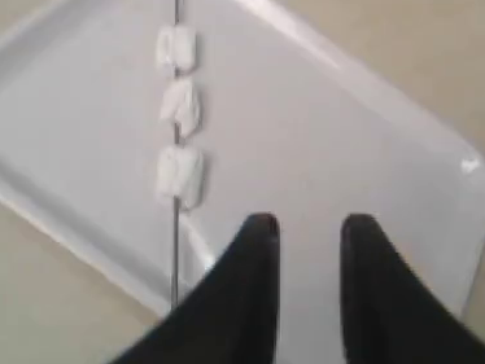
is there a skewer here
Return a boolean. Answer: true
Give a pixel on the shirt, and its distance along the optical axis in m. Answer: not found
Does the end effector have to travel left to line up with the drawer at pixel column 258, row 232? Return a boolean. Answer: can't see any drawer
